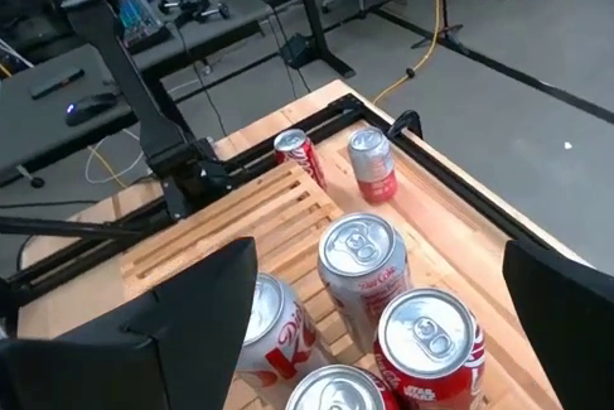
offset from gripper axis to the white canned beverage at x=284, y=353 (centimeters) = left 5.6; down 14.4
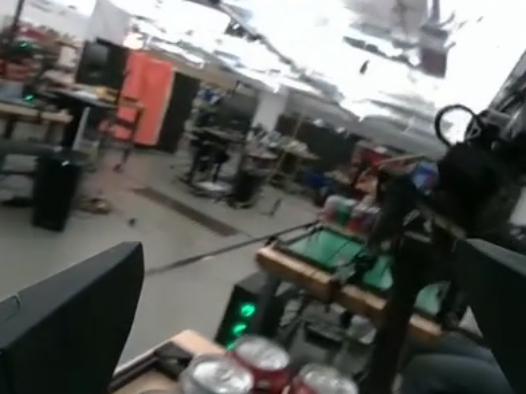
offset from gripper axis to the red can at x=324, y=387 (centimeters) = right 4.3; down 25.6
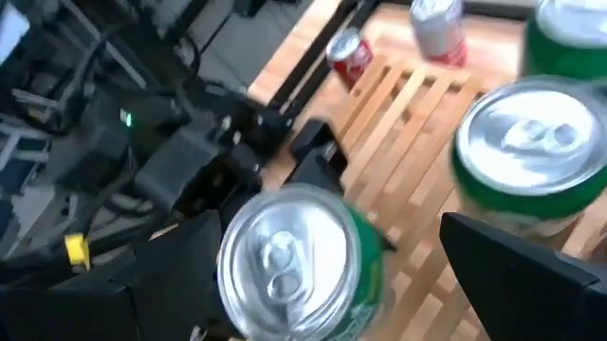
offset from gripper axis to the red can at x=348, y=48 (centimeters) = right 4.6; up 6.4
